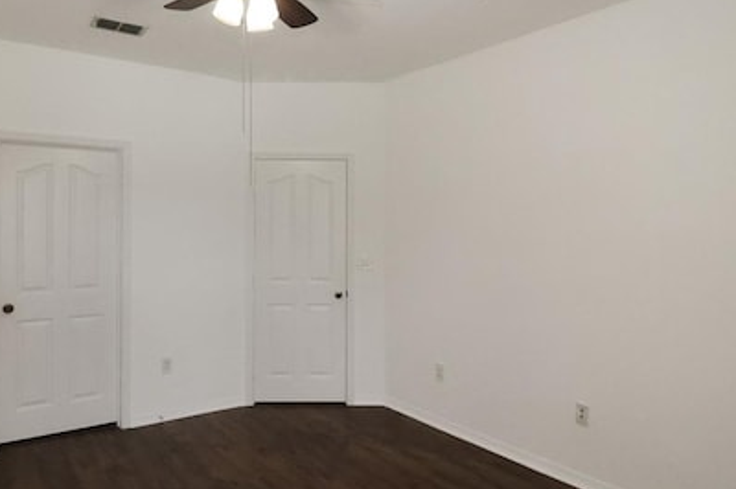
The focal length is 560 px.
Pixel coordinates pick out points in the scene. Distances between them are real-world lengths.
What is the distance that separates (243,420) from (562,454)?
86.0 inches

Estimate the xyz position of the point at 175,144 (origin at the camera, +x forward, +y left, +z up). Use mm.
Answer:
(4081, 1438, 746)

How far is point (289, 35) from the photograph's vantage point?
340 cm

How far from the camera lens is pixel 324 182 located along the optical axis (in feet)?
14.9

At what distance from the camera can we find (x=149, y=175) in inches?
156

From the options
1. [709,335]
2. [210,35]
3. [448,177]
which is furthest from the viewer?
[448,177]

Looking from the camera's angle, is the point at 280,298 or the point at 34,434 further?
the point at 280,298

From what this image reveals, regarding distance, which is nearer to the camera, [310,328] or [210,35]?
[210,35]

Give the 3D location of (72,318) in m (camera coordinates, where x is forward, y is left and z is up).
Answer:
(3.73, 2.04, -0.51)

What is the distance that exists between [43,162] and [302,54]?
73.4 inches

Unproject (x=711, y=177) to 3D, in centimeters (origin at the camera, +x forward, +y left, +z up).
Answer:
(274, -158, 31)

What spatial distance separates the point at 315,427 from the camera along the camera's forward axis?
13.3ft

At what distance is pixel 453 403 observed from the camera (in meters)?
4.04

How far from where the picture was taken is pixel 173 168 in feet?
13.4

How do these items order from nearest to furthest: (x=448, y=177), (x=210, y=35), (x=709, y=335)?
(x=709, y=335), (x=210, y=35), (x=448, y=177)

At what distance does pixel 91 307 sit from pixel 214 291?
895mm

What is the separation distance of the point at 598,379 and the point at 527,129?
1.52 m

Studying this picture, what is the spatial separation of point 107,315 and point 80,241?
0.56 m

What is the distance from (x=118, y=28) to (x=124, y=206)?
1226 millimetres

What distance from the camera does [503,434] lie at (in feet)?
12.1

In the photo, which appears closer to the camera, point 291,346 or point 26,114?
point 26,114

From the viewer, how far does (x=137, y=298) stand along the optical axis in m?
3.91

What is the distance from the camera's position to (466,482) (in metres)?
3.27
